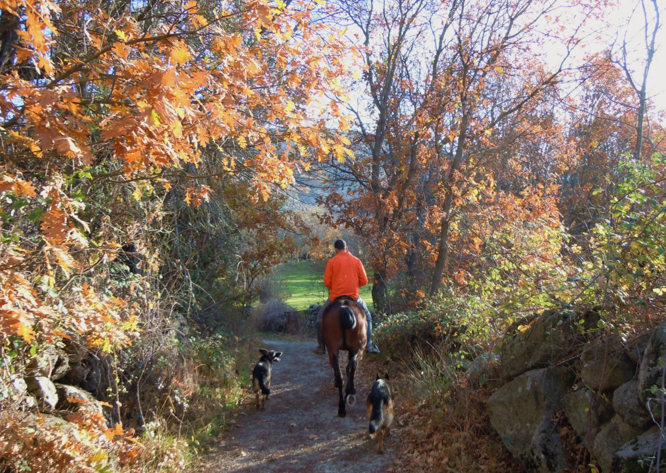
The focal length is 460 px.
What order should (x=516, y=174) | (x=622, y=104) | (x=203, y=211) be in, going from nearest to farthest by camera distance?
(x=203, y=211)
(x=622, y=104)
(x=516, y=174)

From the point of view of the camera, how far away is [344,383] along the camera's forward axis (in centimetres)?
1048

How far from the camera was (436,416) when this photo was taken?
6.96 metres

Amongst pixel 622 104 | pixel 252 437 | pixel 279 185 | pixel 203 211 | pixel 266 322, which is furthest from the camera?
pixel 266 322

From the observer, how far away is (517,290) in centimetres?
609

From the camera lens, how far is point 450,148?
15.7 m

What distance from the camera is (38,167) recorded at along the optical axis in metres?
6.00

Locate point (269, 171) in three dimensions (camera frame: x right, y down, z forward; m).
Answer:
(-0.84, -0.85, 6.02)

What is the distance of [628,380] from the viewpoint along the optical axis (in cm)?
424

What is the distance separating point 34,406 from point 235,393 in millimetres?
4842

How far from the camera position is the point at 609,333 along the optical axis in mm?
4445

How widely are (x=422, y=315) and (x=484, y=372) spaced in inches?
163

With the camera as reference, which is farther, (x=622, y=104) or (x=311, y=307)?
(x=311, y=307)

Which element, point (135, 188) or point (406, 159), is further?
point (406, 159)

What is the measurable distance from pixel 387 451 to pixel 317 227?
120 feet

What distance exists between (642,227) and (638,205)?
2.73m

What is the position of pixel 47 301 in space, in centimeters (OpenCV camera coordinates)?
(-320, 73, 513)

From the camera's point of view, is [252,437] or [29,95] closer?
[29,95]

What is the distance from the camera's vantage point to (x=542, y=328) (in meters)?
5.58

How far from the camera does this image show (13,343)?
5.11m

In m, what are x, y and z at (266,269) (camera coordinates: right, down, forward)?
(-2.36, 1.17, 16.19)

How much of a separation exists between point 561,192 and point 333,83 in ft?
64.3

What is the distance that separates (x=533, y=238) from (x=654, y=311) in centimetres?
399
